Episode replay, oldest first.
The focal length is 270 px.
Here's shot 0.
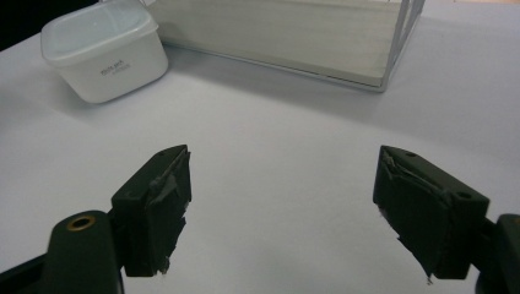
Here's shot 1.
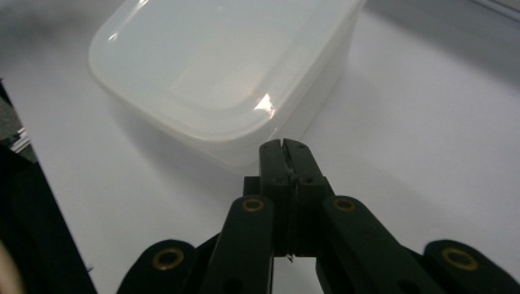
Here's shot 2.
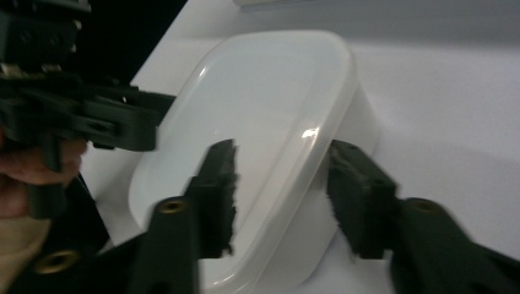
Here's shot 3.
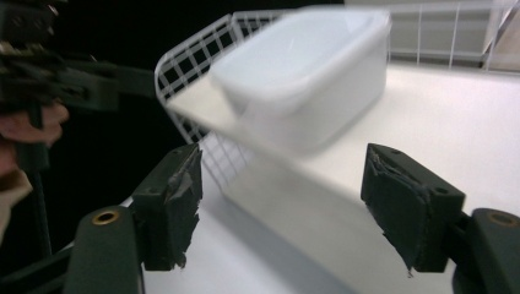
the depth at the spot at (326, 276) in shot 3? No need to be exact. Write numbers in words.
Thirty-three centimetres
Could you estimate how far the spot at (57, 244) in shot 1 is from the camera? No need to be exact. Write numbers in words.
Seventeen centimetres
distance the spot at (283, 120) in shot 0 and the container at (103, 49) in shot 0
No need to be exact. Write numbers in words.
Nineteen centimetres
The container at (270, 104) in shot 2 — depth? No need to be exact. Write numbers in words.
Twelve centimetres
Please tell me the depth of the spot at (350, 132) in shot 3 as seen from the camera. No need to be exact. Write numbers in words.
Twenty-four centimetres
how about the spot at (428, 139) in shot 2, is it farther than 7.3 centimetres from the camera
Yes
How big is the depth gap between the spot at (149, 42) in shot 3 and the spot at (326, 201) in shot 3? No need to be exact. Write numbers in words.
Twenty-one centimetres
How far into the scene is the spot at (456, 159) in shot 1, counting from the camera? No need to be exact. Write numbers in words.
Fourteen centimetres
